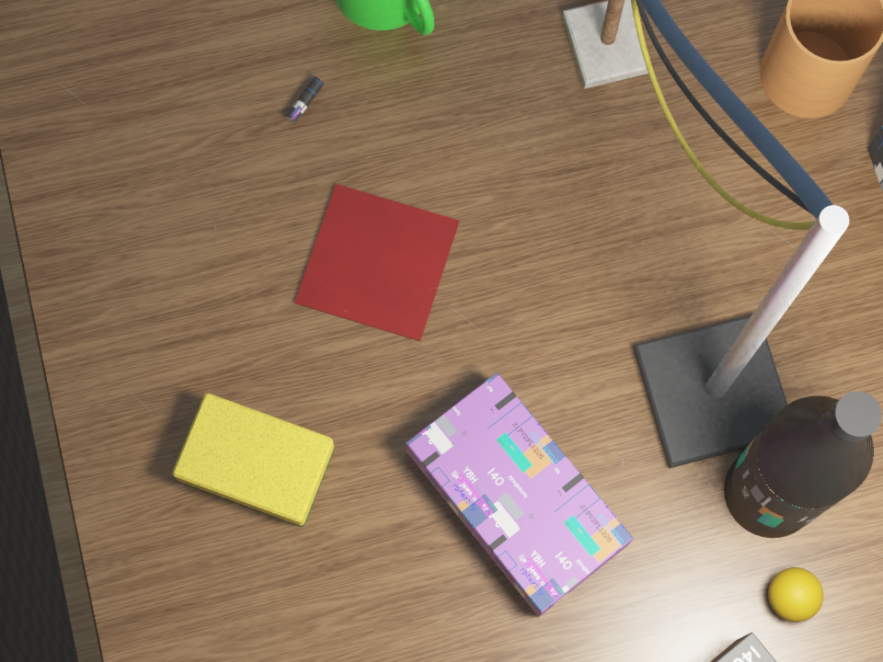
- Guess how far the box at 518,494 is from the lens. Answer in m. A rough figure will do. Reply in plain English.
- About 1.4 metres from the camera.
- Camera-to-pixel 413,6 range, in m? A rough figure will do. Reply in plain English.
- Roughly 1.5 metres.
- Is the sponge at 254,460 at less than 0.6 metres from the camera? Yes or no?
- No
